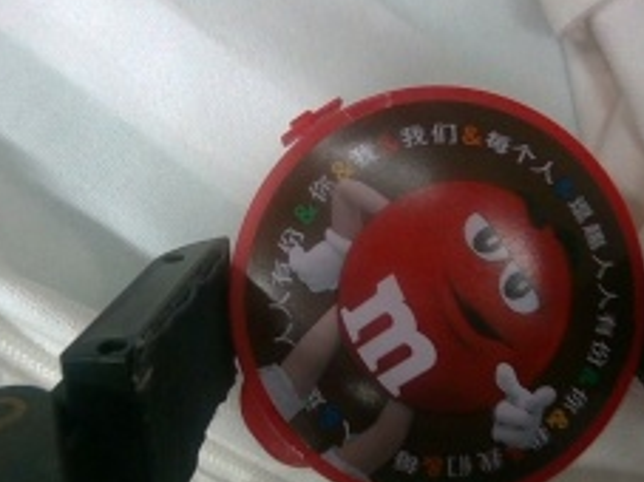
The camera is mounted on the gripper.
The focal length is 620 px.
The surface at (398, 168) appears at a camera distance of nine centimetres.
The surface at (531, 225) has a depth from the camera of nine centimetres.
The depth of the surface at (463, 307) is nine centimetres.
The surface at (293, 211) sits eight centimetres from the camera.
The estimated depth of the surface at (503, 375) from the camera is nine centimetres.
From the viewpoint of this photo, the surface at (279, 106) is seventeen centimetres away.
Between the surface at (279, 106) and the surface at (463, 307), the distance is ten centimetres.
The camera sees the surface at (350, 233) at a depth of nine centimetres.
